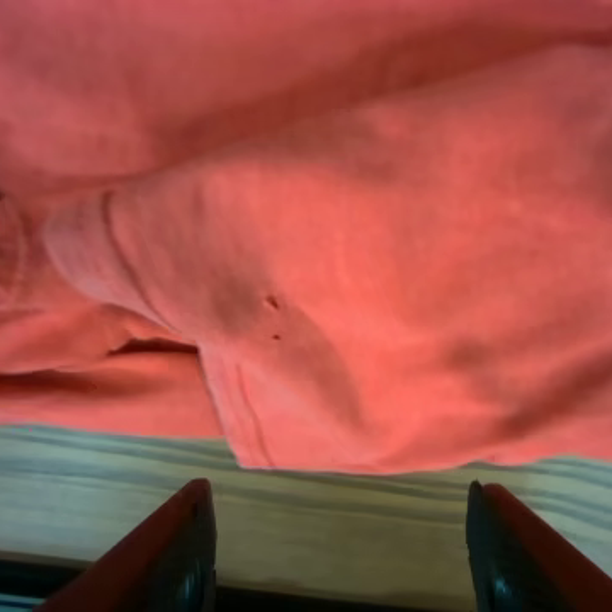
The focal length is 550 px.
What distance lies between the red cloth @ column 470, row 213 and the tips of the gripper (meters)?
Approximately 0.087 meters.

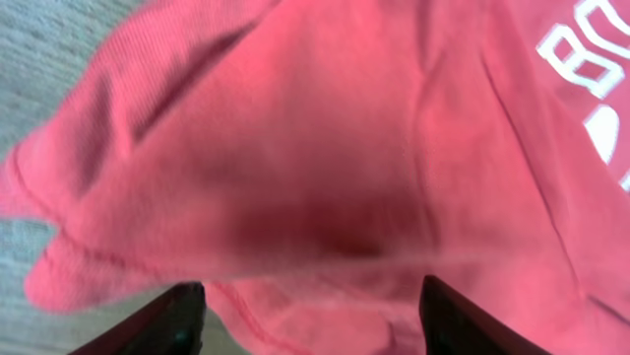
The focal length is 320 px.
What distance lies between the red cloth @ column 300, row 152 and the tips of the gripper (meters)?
Approximately 0.050 meters.

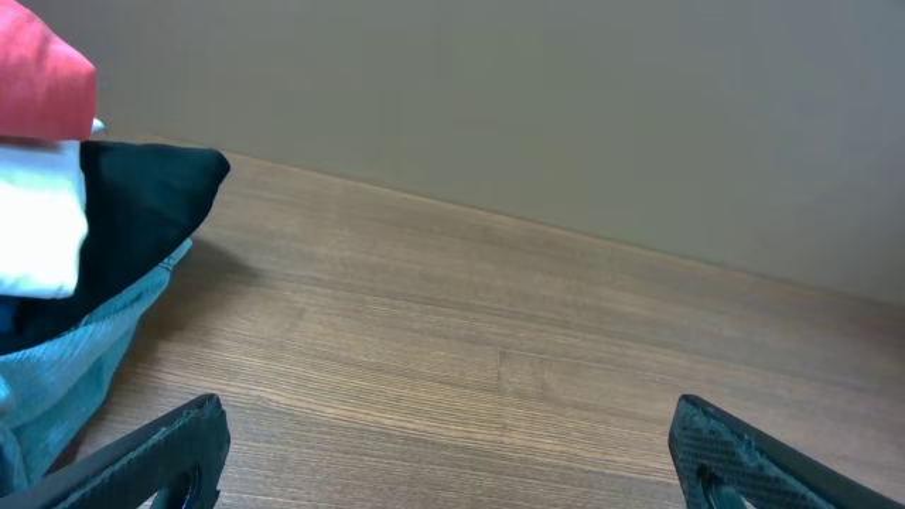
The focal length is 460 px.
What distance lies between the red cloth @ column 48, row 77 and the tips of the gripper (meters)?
Approximately 0.300 meters.

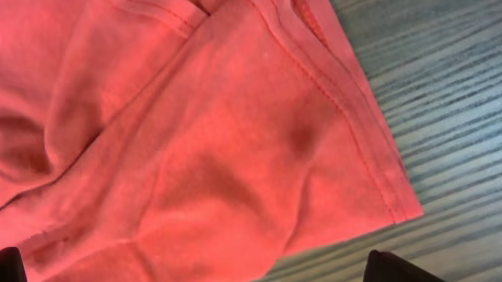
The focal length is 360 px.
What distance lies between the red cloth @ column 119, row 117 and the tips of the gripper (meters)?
Approximately 0.105 meters.

